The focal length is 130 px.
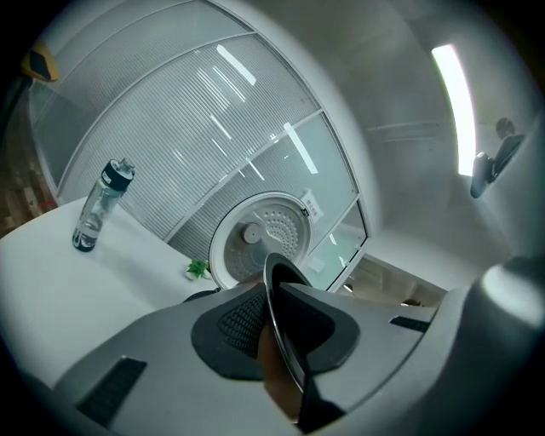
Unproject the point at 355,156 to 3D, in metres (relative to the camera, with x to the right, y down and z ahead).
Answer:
(1.042, -0.791, 1.341)

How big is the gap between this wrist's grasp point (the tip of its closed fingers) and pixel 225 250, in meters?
0.162

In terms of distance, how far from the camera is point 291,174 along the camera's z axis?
1061mm

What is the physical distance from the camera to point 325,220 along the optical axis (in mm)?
1342

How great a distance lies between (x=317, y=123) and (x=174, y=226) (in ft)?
5.007

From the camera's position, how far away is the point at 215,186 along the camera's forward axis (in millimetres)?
842

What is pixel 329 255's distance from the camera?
1662mm

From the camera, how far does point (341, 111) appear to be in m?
1.137

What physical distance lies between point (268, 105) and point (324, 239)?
1.416 metres

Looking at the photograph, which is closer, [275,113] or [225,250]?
[225,250]

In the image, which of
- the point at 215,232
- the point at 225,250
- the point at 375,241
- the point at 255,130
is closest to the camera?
the point at 215,232

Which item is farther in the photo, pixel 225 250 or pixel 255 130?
pixel 255 130

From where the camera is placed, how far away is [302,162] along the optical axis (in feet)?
3.534

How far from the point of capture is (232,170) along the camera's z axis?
0.866 m

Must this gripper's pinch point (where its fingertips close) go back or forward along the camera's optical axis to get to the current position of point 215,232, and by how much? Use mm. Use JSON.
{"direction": "forward", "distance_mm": 98}

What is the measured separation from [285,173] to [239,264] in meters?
0.929

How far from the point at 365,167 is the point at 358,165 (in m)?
0.206

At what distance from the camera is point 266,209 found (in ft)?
0.862

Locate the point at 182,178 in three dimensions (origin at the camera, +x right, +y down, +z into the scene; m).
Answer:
(-0.593, -0.278, 0.742)

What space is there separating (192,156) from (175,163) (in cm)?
11.8

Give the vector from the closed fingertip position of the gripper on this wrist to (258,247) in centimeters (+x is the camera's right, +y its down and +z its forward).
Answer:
(-3.7, 0.8, 17.0)

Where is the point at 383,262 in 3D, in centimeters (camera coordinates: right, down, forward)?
(178.3, 68.3, 161.6)

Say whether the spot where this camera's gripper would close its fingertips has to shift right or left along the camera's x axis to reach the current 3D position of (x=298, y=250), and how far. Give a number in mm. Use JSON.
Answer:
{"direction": "right", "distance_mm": 69}

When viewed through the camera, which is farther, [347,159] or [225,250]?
[347,159]

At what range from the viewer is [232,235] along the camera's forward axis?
239 millimetres

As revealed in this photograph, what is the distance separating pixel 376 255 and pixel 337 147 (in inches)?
70.15

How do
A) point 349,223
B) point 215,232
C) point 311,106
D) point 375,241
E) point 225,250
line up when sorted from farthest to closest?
point 375,241, point 349,223, point 311,106, point 225,250, point 215,232
